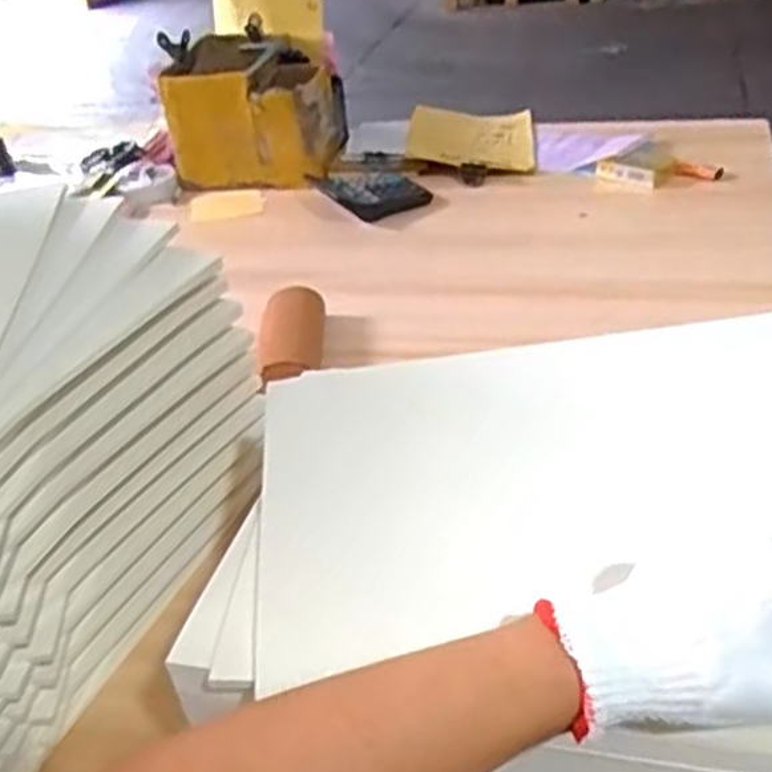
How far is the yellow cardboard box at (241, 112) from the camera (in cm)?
132.0
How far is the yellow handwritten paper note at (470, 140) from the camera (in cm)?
132.9
